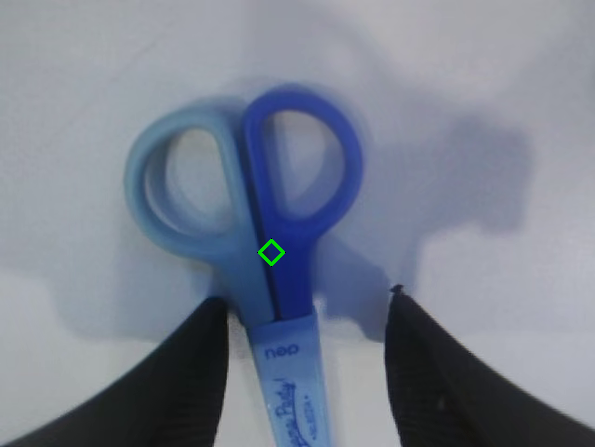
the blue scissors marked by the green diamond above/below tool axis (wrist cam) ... 2.4 cm up
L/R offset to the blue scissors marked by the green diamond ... 0.9 cm left
